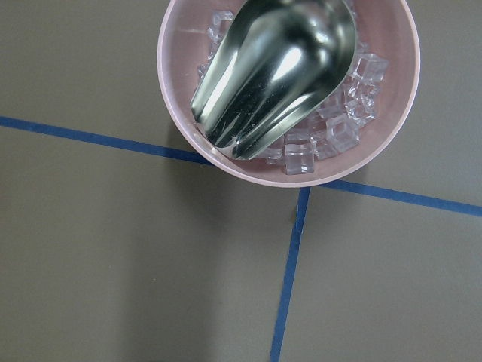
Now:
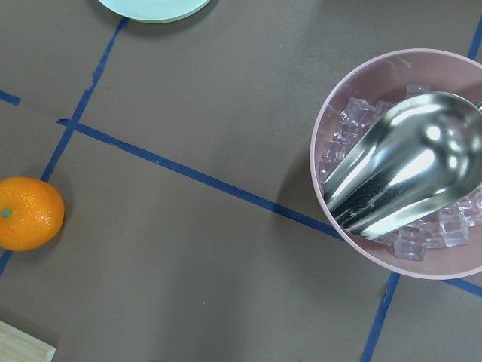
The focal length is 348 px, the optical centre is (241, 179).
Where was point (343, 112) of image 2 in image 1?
[209, 30]
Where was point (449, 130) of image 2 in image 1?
[312, 20]
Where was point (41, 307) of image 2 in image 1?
out of view
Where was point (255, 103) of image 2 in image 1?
[125, 43]
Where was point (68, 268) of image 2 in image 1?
out of view
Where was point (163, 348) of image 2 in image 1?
[75, 321]
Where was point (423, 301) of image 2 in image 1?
[337, 216]
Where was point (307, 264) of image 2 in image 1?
[211, 203]
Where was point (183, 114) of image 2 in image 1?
[48, 70]
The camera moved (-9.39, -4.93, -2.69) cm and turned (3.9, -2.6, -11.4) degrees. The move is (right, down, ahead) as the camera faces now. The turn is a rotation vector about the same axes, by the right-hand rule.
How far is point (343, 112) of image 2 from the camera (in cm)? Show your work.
In image 1: (209, 30)
Lens distortion: small
Without the rotation = (209, 30) rotated by (-3.9, 2.6, 11.4) degrees = (252, 56)
Disparity in x = 252 − 343 = -91 px
Pixels from centre = 252 − 241 = 11 px
Depth = (focal length × move right − pixels from centre × move ahead) / disparity = (348 × (-9.39) − 11 × (-2.69)) / (-91) = (-3267.72 − (-29.59)) / (-91) = -3238.13 / (-91) = 35.6 cm
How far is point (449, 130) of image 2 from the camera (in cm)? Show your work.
In image 1: (312, 20)
Lens distortion: small
Without the rotation = (312, 20) rotated by (-3.9, 2.6, 11.4) degrees = (354, 64)
Disparity in x = 354 − 449 = -95 px
Pixels from centre = 354 − 241 = 113 px
Depth = (focal length × move right − pixels from centre × move ahead) / disparity = (348 × (-9.39) − 113 × (-2.69)) / (-95) = (-3267.72 − (-303.97)) / (-95) = -2963.75 / (-95) = 31.2 cm
